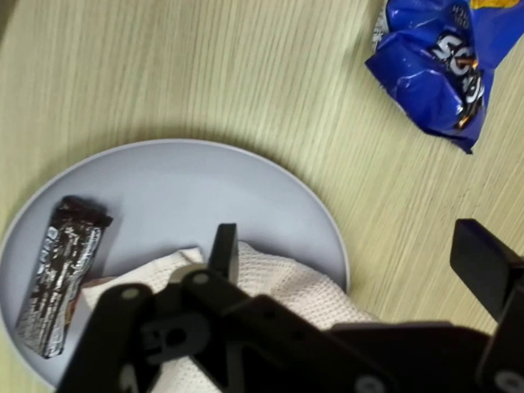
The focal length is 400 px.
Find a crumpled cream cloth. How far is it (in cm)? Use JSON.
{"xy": [295, 281], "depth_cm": 30.8}
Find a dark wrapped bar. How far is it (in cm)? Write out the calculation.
Location: (61, 273)
Edge pixels: (31, 350), (88, 200)
Size in pixels = √((88 − 31)² + (350 − 200)²) = 160 px
True size ≈ 11.7 cm
Depth = focal length × true size ÷ size in pixels = 400 × 11.7 ÷ 160 = 29.2 cm
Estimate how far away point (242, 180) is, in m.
0.290
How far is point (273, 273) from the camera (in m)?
0.302
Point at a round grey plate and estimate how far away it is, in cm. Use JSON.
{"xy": [163, 174], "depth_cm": 28.0}
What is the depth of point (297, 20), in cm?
25.9
